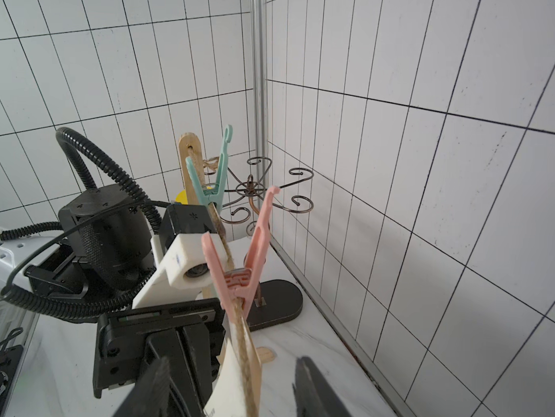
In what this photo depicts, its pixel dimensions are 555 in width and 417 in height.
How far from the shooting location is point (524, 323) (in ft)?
1.098

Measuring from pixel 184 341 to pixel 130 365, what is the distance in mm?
41

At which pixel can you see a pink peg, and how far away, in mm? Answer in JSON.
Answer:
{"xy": [242, 288], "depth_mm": 139}

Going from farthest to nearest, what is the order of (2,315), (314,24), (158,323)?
(2,315) → (314,24) → (158,323)

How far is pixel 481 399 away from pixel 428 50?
0.422 m

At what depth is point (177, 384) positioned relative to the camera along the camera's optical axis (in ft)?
0.529

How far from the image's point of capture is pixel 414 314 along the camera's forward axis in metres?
0.471

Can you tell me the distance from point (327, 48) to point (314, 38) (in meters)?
0.047

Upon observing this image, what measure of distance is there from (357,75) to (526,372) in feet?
1.383

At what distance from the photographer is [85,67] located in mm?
564

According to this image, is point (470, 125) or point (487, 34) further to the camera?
point (470, 125)

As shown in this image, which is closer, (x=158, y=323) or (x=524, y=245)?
(x=158, y=323)

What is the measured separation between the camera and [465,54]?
1.099 feet

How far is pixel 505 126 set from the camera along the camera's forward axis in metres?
0.317

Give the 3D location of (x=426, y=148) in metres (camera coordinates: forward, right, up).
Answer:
(0.397, 0.191, 0.073)

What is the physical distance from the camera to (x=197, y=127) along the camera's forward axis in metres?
0.749

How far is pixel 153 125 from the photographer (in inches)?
27.02

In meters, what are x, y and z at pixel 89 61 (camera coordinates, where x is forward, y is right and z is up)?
(0.563, -0.434, 0.316)
